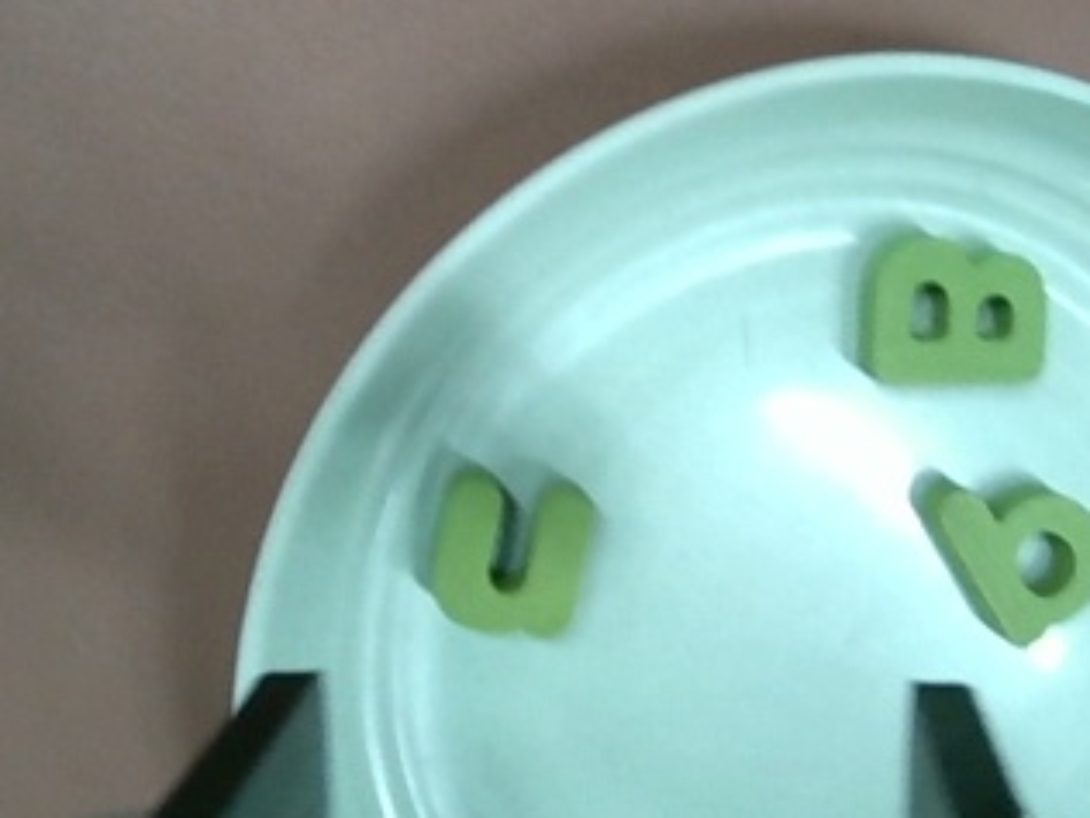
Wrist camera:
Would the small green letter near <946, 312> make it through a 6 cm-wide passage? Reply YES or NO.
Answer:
YES
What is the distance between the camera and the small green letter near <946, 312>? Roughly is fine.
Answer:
22 cm
